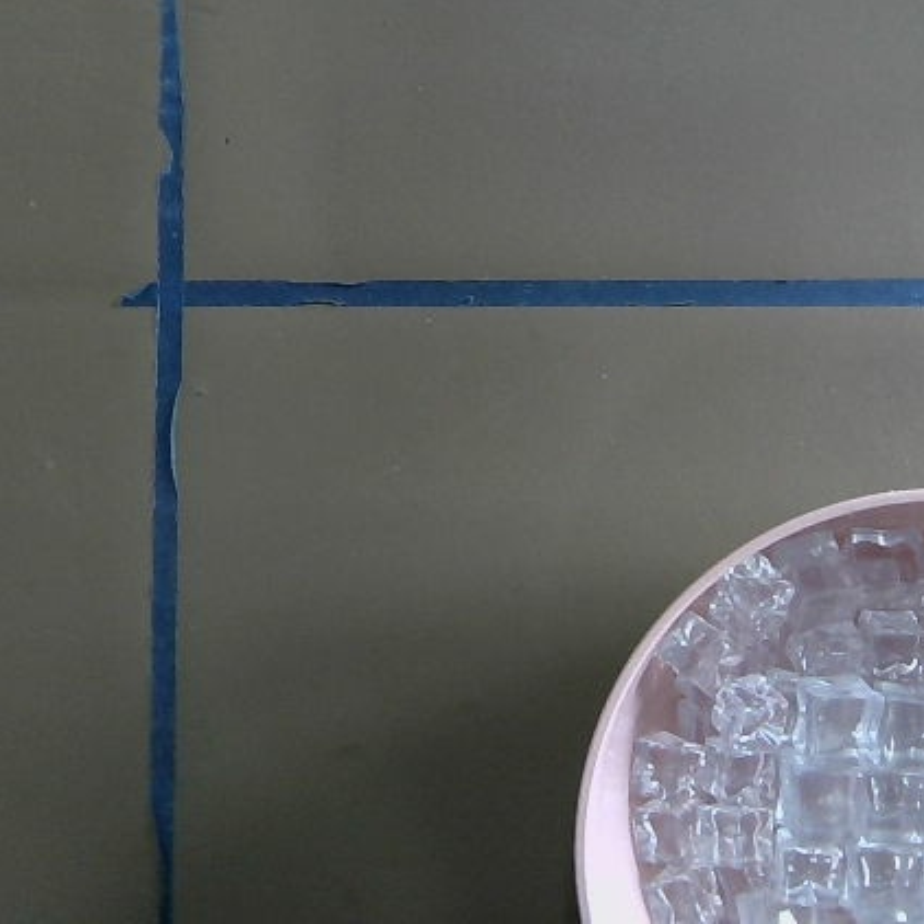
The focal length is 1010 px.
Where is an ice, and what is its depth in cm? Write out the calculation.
Location: (892, 633)
Edge pixels: (891, 611), (891, 679)
Size in the image = 679 - 611 = 68 px
Physical size ≈ 2.1 cm
Depth = focal length × physical size / size in the image = 1010 × 2.1 / 68 = 31.2 cm
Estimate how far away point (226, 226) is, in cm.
38.3
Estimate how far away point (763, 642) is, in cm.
32.2
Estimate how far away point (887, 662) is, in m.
0.323
